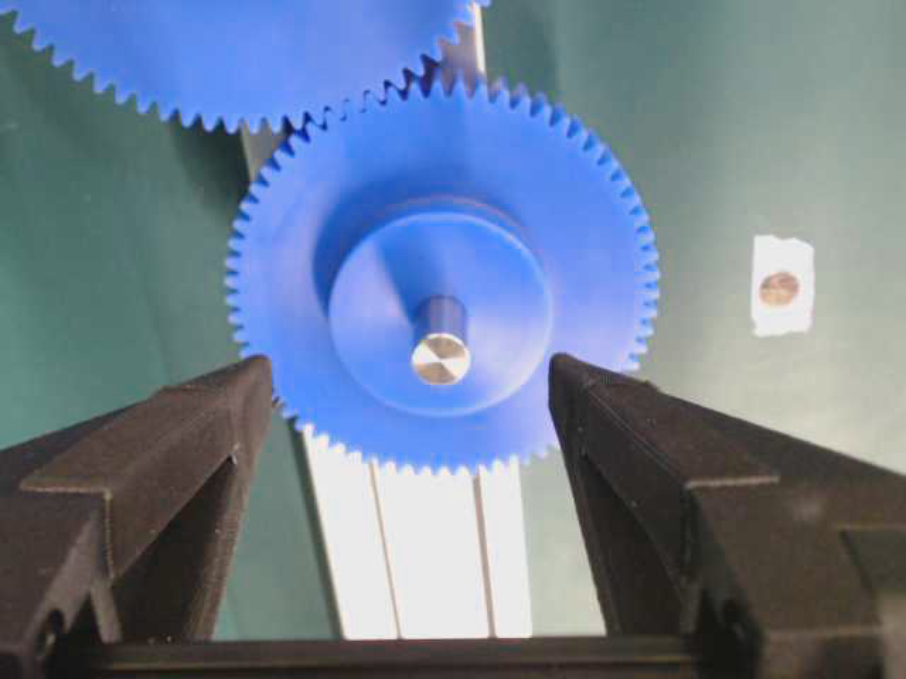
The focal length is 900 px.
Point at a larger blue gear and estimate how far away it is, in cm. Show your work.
Pixel: (479, 197)
Edge pixels: (237, 328), (650, 227)
Apparent size = √((650 − 237)² + (328 − 227)²) = 425 px
Actual size ≈ 9.8 cm
Distance = focal length × actual size / apparent size = 900 × 9.8 / 425 = 20.8 cm
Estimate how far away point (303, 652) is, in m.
0.080
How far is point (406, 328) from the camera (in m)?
0.201
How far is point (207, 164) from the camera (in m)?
0.249
